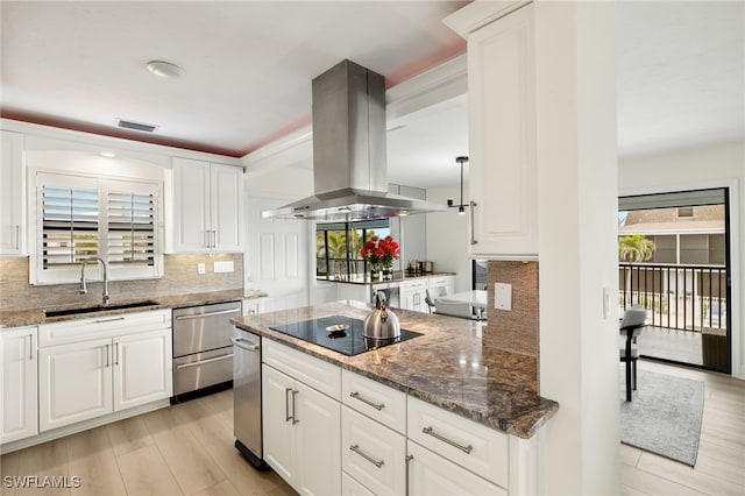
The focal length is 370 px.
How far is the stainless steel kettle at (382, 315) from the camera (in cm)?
211.9
